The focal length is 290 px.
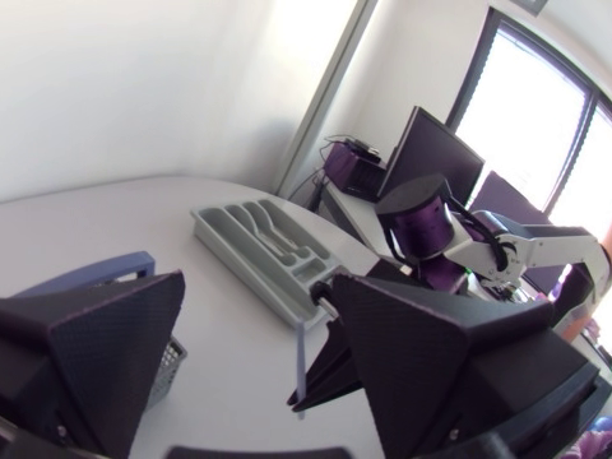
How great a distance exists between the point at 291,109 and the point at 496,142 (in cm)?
176.3

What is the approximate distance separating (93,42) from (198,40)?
0.30 m

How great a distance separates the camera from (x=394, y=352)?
0.07m

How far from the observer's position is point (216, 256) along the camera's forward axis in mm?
603

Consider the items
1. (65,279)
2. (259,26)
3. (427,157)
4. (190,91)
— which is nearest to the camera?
(65,279)

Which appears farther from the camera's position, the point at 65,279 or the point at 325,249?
the point at 325,249

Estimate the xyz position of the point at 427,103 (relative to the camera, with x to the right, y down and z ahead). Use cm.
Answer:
(97.8, -93.3, 195.2)

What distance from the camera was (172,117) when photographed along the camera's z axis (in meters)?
0.71

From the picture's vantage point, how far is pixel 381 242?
1127 millimetres

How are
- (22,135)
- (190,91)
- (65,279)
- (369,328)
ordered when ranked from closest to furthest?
1. (369,328)
2. (65,279)
3. (22,135)
4. (190,91)

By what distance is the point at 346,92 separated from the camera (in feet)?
5.66

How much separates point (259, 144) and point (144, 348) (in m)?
1.19

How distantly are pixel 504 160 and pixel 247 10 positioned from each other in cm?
217.4

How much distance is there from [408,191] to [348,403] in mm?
385

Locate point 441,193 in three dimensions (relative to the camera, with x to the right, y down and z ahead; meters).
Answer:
(0.118, -0.029, 0.228)

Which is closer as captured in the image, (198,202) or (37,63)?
(37,63)

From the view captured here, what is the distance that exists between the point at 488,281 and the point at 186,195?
740 millimetres

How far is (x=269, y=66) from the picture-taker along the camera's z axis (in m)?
0.92

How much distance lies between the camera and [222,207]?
67.1 centimetres

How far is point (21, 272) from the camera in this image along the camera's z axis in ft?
0.97

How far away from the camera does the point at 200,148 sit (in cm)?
88.9

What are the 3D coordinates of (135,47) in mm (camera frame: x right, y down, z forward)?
(-369, -410, 471)

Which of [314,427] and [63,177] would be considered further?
[63,177]
